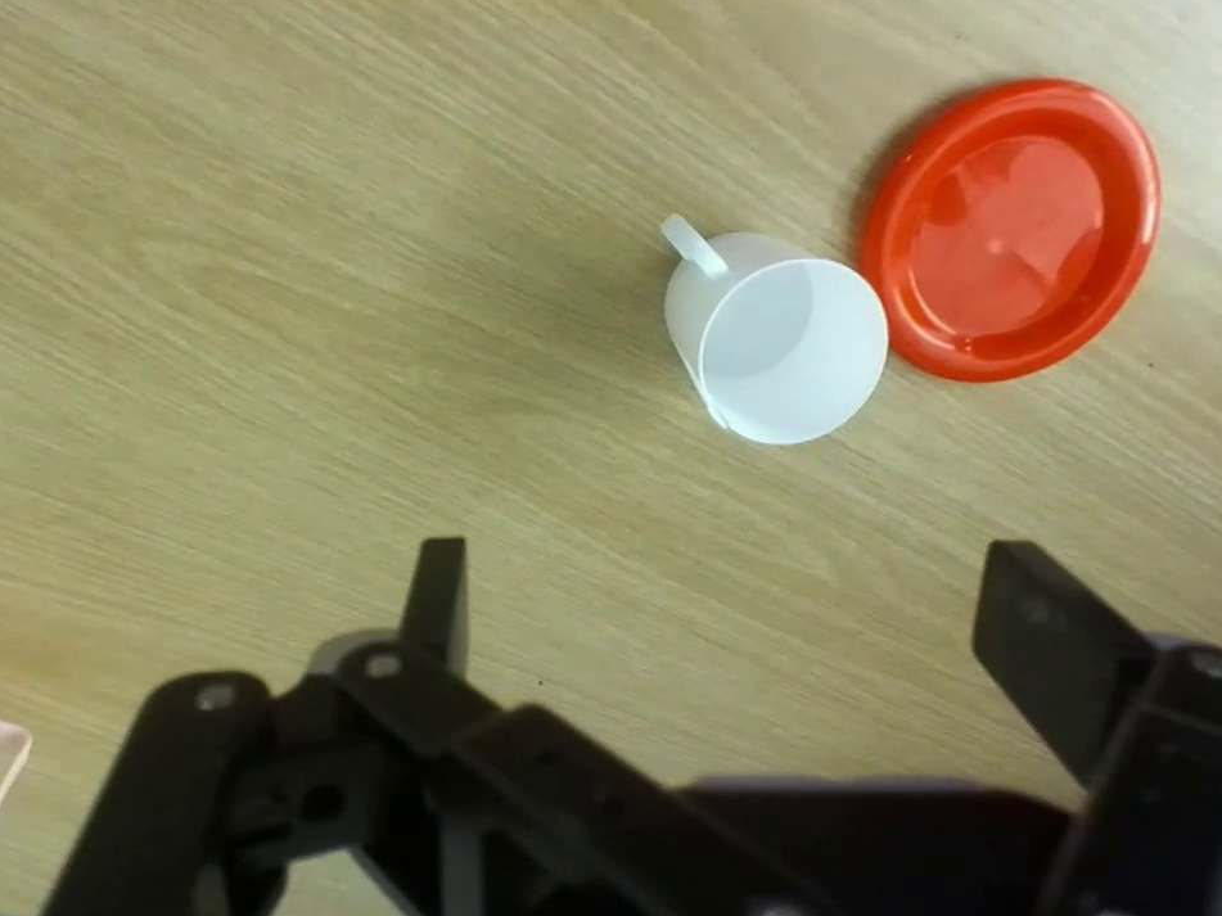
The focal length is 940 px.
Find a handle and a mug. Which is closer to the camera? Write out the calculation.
Handle: pixel (682, 234), depth ≈ 34.6 cm
Mug: pixel (774, 311), depth ≈ 42.0 cm
Compare the depths: 34.6 < 42.0
Answer: handle
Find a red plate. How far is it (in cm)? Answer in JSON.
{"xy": [1013, 225], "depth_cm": 42.1}
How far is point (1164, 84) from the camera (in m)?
0.408
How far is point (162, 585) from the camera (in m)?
0.462
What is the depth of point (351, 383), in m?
0.429
